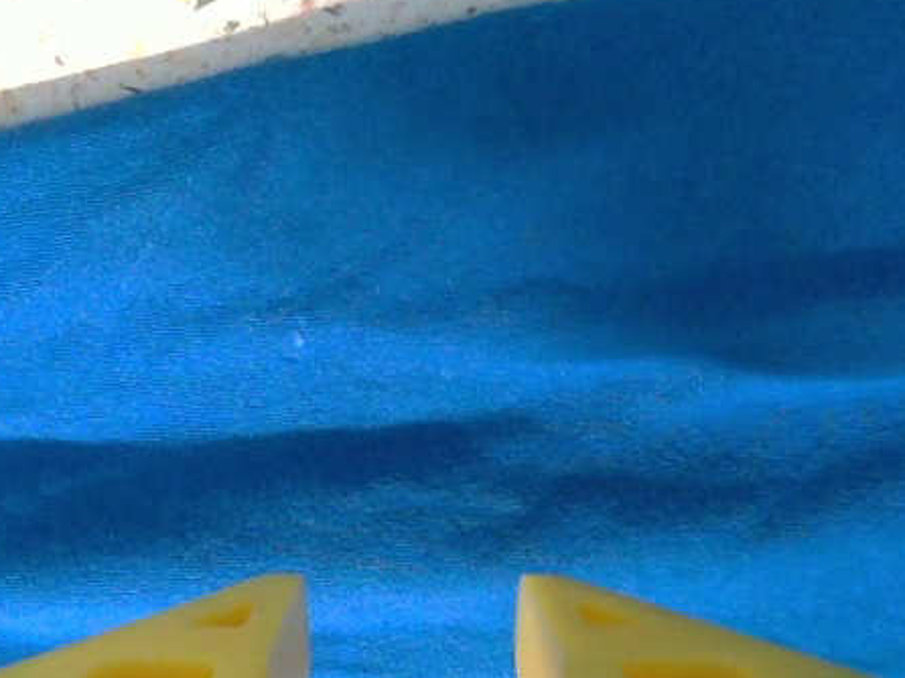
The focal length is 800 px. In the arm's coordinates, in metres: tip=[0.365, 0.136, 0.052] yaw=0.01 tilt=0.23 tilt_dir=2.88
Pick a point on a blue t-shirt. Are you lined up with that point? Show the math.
Blue t-shirt: pixel (457, 291)
Going straight down, the gripper lands at: (459, 447)
Error right in the image ≈ 0.000 m
Error up in the image ≈ 0.026 m
Image right, in the arm's axes = (cos(yaw), sin(yaw)) = (cos(0.01), sin(0.01)) = (1.000, 0.010)
Image up, in the arm's axes = (-sin(yaw), cos(yaw)) = (-0.010, 1.000)
Move = error right * image right + error up * image up = 0.000 * (1.000, 0.010) + 0.026 * (-0.010, 1.000) = (0.000, 0.026) m
Target = tip + move = (0.365, 0.136) + (0.000, 0.026) = (0.365, 0.162) m
Length of the move = sqrt(0.000^2 + 0.026^2) = 0.026 m
Lined up (within 0.02 m)? 0.026 >= 0.02, so no
